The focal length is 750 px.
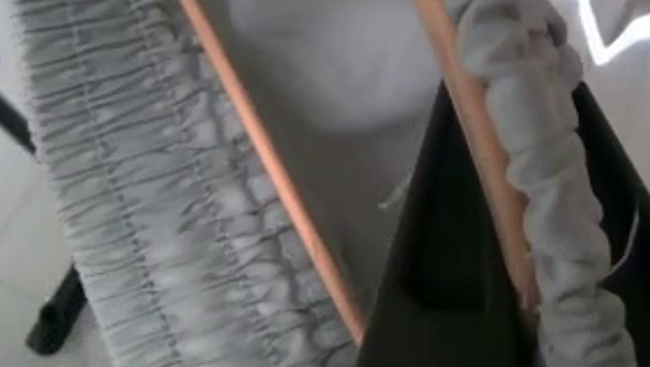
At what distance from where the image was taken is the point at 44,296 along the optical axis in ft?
3.773

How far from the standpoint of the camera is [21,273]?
3.818ft

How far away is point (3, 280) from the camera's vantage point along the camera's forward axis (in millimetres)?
1162

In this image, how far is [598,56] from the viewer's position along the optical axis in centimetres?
119.9
